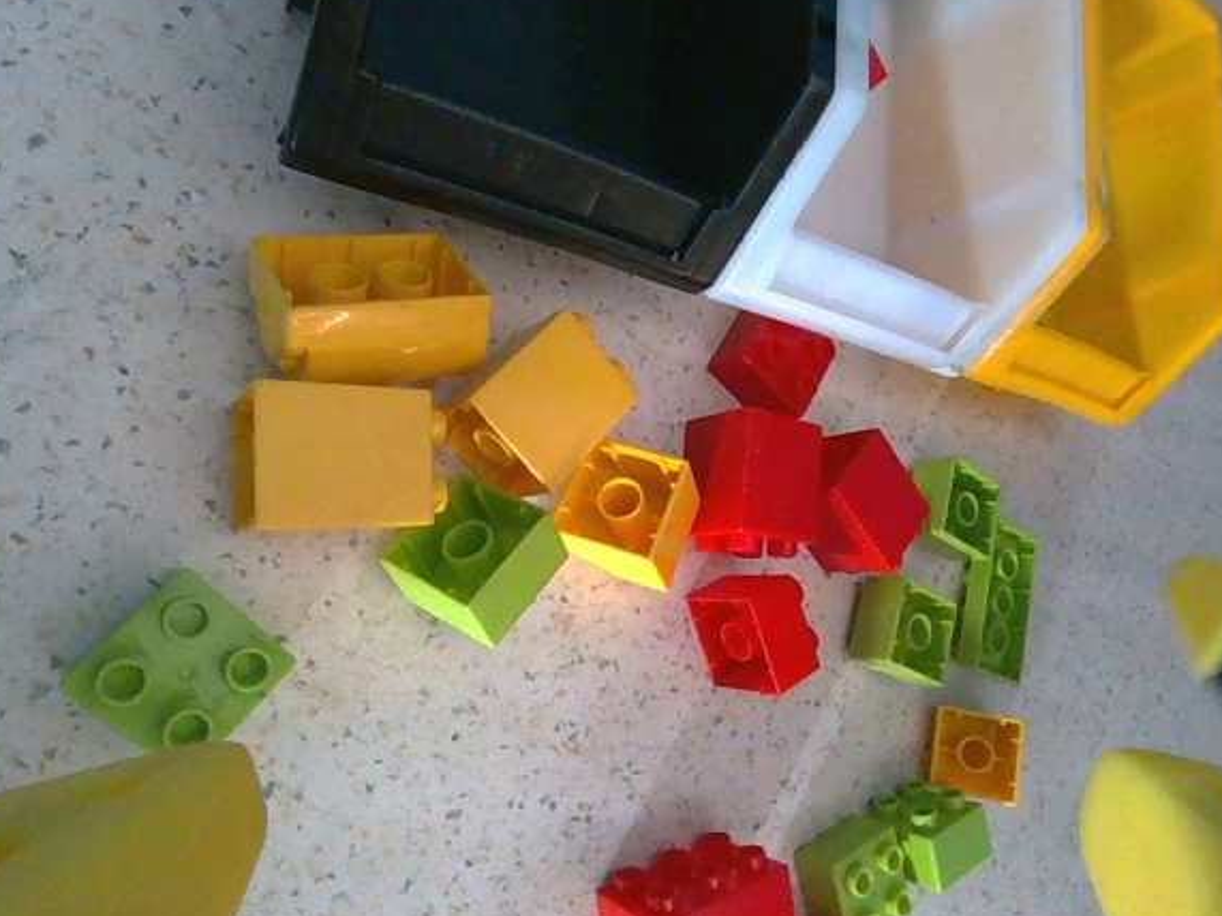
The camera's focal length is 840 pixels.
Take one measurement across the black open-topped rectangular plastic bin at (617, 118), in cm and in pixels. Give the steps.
Real size ≈ 12.8 cm
Opposite edges: (285, 130), (810, 130)
Apparent size = 810 − 285 = 525 px
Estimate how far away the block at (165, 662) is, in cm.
17.1
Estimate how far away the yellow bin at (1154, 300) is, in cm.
36.3
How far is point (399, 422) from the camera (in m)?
0.19
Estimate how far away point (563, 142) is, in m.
0.21
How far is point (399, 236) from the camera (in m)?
0.21
